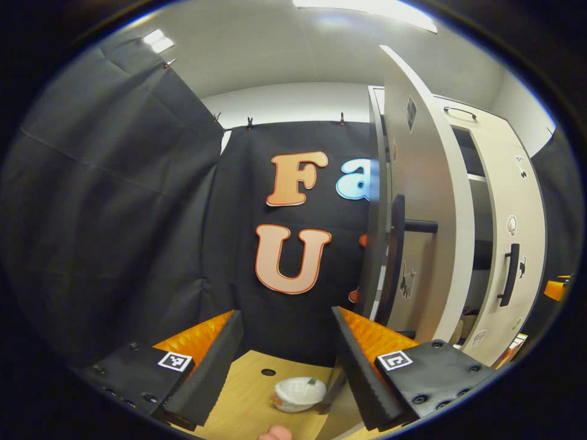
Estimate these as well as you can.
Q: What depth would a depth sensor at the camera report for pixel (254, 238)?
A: ~86 cm
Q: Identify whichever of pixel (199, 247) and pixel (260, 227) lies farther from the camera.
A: Pixel (260, 227)
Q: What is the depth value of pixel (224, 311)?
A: ~78 cm
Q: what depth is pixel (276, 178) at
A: ~92 cm
